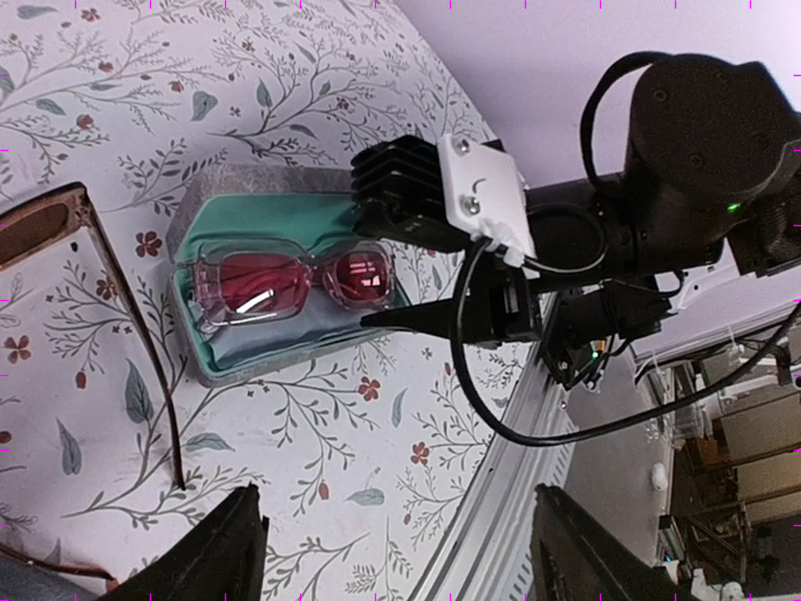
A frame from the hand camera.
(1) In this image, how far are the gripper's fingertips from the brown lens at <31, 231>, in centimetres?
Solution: 19.5
